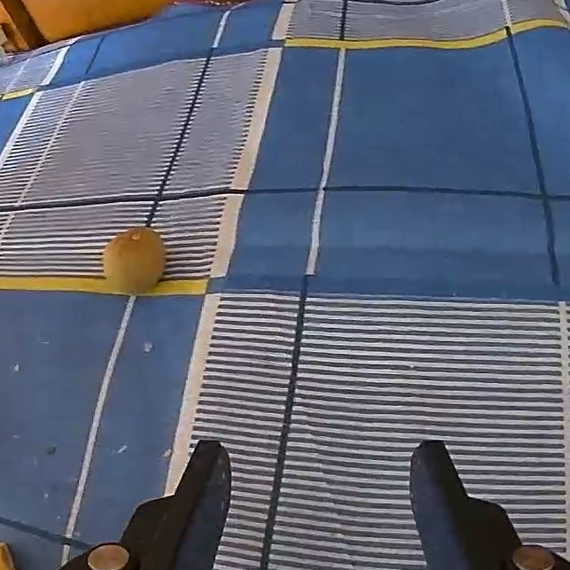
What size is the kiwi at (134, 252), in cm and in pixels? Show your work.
Physical size ≈ 2.8 cm
Edge pixels: (134, 227), (134, 295)
Size in pixels = 295 − 227 = 68 px
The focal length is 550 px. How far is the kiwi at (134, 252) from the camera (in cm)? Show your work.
Distance = focal length × physical size ÷ size in pixels = 550 × 2.8 ÷ 68 = 22.6 cm
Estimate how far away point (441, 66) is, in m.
0.256
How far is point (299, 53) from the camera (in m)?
0.278
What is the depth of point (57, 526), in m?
0.178
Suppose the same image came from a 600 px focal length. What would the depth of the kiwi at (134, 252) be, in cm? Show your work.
Distance = focal length × physical size ÷ size in pixels = 600 × 2.8 ÷ 68 = 24.7 cm
